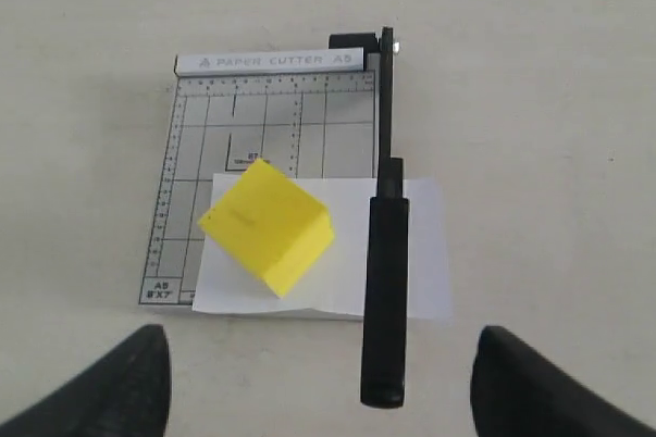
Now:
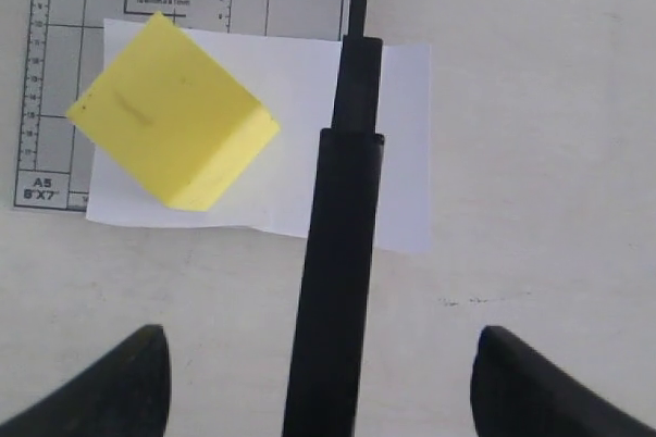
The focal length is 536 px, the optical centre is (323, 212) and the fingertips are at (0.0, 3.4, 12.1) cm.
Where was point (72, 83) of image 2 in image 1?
[187, 216]
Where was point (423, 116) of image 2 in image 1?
[439, 224]
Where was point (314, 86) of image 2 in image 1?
[358, 207]
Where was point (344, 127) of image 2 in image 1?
[385, 196]
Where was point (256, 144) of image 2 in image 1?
[319, 244]
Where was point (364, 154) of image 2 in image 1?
[399, 210]
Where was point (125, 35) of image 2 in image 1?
[226, 184]
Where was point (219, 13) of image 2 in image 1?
[290, 167]
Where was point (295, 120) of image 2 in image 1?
[345, 230]
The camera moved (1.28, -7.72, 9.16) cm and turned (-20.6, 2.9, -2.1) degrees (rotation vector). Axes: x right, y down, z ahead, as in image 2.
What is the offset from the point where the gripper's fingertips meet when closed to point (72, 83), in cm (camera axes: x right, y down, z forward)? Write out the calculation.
Match in image 1: (187, 216)
Lens distortion: small
Without the rotation = (187, 216) rotated by (20.6, -2.9, 2.1) degrees = (151, 7)
Disparity in x = 151 - 72 = 79 px
Pixels from centre = 151 - 323 = -172 px
Depth = (focal length × move right - pixels from centre × move ahead) / disparity = (536 × 1.28 - (-172) × 9.16) / 79 = (686.08 - (-1575.52)) / 79 = 2261.6 / 79 = 28.6 cm
Right of the camera ≈ -13.3 cm
Down from the camera ≈ -6.8 cm
From the fingertips = (right, down, depth) - fingertips = (-13.3, -6.8, 28.6) - (0.0, 3.4, 12.1) = (-13.3, -10.2, 16.5) cm
Between the fingers? no
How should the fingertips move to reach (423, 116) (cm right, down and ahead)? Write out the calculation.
Match in image 1: (439, 224)
Lens distortion: small
Without the rotation = (439, 224) rotated by (20.6, -2.9, 2.1) degrees = (420, 29)
Disparity in y = 29 - 116 = -87 px
Pixels from centre = 29 - 212 = -183 px
Depth = (focal length × move down - pixels from centre × move ahead) / disparity = (536 × (-7.72) - (-183) × 9.16) / (-87) = (-4137.92 - (-1676.28)) / (-87) = -2461.64 / (-87) = 28.3 cm
Right of the camera = (x - centre x) × depth / focal length = (423 - 323) × 28.3 / 536 = 5.3 cm
Down from the camera = (y - centre y) × depth / focal length = (116 - 212) × 28.3 / 536 = -5.1 cm
From the fingertips = (right, down, depth) - fingertips = (5.3, -5.1, 28.3) - (0.0, 3.4, 12.1) = (5.3, -8.5, 16.2) cm
Between the fingers? no
